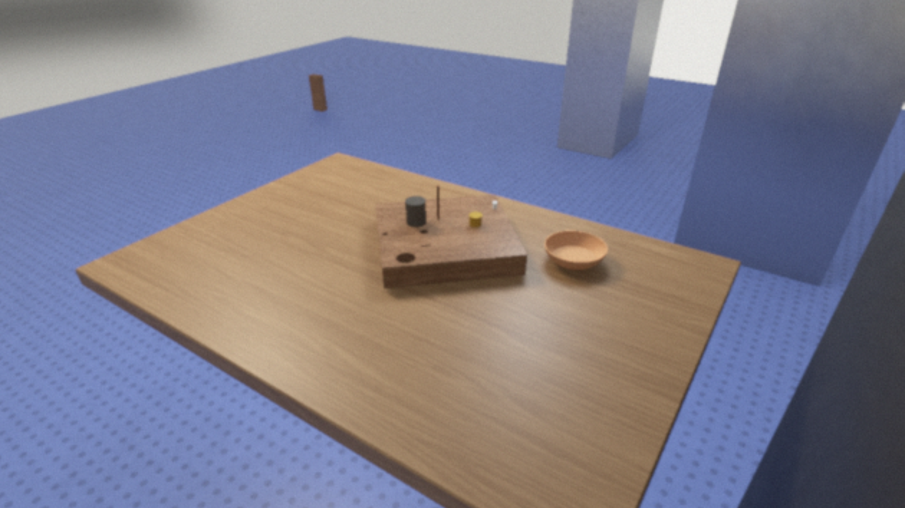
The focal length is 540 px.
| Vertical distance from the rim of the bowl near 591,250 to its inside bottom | 2 cm |
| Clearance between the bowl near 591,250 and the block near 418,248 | 3 cm |
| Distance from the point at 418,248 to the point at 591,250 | 25 cm |
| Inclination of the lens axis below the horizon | 32° |
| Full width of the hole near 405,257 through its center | 3 cm |
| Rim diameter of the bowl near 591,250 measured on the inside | 9 cm |
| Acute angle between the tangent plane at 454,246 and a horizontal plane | 0° |
